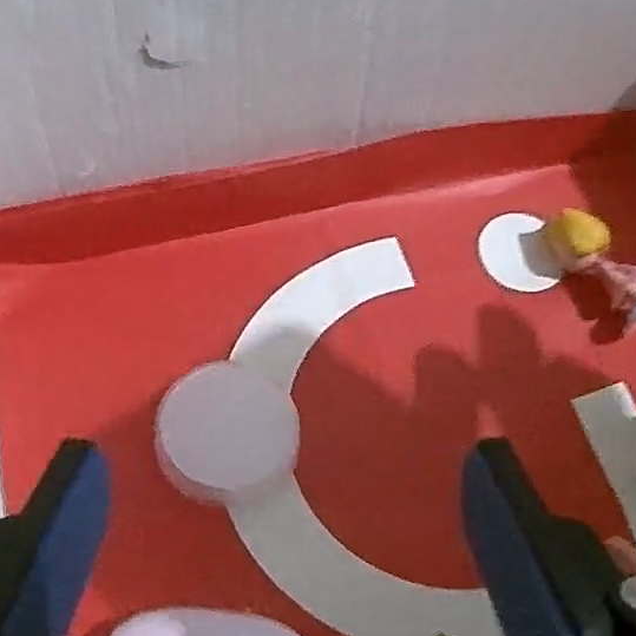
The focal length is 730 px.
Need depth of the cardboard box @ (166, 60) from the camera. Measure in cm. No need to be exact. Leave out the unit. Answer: 18
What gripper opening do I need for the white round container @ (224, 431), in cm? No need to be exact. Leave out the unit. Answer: 4
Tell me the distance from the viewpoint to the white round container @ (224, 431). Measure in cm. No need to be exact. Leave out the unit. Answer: 19
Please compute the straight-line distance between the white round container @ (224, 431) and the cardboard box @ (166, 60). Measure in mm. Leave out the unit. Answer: 99
